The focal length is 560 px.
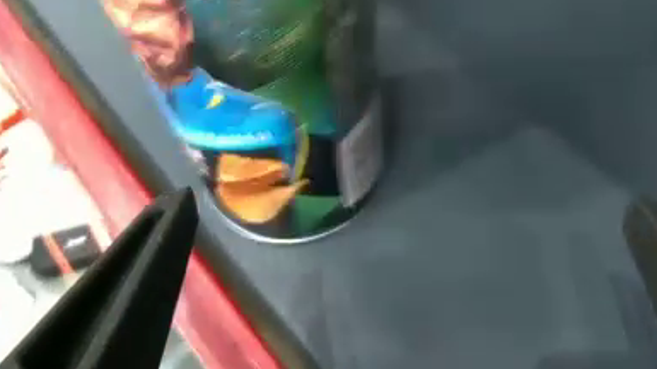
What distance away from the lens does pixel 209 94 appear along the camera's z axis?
0.448ft

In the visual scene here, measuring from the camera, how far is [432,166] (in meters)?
0.202

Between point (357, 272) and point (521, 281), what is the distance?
5.2 centimetres

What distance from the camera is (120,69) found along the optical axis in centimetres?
24.8

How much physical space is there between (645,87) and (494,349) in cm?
12.4

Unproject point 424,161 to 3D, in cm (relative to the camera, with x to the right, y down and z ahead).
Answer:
(3.5, -0.8, 20.3)

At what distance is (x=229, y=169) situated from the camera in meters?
0.161

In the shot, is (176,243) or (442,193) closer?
(176,243)

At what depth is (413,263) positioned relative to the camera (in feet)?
0.591

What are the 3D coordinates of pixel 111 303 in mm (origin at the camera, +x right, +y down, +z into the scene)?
(-35, 19, 93)

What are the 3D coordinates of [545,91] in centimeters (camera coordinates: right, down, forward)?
(8.4, -3.6, 21.6)

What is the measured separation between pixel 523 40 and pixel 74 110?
18.9cm

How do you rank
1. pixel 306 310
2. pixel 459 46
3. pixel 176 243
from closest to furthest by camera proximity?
pixel 176 243 < pixel 306 310 < pixel 459 46

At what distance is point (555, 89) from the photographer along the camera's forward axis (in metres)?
0.216

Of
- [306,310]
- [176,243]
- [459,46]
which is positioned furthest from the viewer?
[459,46]

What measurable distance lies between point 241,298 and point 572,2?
0.188 meters

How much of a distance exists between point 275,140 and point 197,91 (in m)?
0.023

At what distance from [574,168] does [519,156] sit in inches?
0.77

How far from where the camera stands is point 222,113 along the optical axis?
0.141 meters

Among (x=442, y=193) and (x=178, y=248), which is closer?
(x=178, y=248)

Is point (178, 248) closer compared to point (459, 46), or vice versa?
point (178, 248)

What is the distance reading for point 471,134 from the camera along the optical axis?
20.8cm

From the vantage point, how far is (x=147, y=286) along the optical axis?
0.316ft
